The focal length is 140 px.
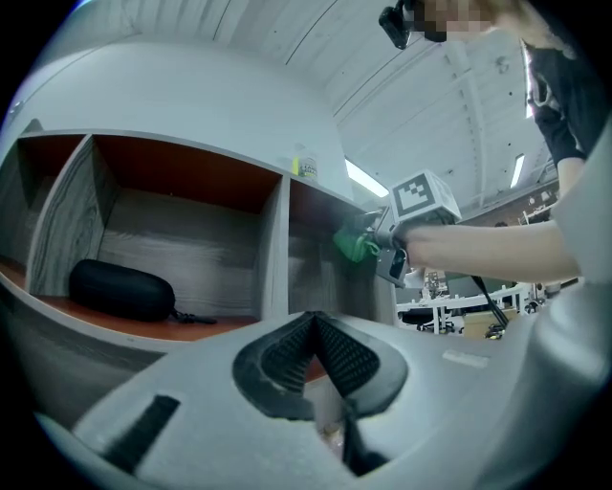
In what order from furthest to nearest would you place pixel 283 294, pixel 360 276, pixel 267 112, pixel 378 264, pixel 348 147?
pixel 348 147
pixel 267 112
pixel 360 276
pixel 378 264
pixel 283 294

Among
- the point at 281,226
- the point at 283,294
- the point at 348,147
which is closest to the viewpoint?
the point at 283,294

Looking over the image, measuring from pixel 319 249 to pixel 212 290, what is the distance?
0.255 m

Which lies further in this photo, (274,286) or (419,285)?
(419,285)

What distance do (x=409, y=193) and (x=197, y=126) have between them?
0.483 m

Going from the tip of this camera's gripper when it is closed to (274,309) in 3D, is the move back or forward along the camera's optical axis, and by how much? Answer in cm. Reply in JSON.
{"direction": "forward", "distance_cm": 3.8}

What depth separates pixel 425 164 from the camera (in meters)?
1.742

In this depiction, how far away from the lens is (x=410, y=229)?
0.570 feet

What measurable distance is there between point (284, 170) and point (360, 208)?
17.1 cm

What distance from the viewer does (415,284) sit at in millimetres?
175

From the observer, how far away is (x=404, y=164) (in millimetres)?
1806

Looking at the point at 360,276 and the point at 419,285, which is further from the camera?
the point at 360,276

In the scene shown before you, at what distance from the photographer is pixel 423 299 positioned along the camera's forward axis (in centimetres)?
167.1

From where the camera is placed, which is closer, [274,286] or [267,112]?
[274,286]

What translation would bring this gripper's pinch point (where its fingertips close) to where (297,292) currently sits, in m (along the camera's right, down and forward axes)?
(-0.031, 0.053, 0.191)

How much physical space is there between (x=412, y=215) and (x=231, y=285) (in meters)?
0.296

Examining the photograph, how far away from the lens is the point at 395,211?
0.180m

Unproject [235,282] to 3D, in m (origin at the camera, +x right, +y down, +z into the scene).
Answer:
(-0.129, 0.070, 0.235)

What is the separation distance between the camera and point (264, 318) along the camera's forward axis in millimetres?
176

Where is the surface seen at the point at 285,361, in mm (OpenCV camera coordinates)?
(-14, 70, 71)

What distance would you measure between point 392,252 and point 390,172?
2467 millimetres

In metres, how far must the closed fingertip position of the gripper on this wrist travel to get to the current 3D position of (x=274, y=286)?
0.064

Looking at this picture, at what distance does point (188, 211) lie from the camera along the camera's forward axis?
0.716ft

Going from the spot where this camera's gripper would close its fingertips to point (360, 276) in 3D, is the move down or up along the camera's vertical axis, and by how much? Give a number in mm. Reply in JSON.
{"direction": "down", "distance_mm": 32}

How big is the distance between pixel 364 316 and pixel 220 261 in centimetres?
33.9

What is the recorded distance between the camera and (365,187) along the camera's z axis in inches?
78.04

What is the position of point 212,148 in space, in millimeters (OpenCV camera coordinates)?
(-120, -119, 143)
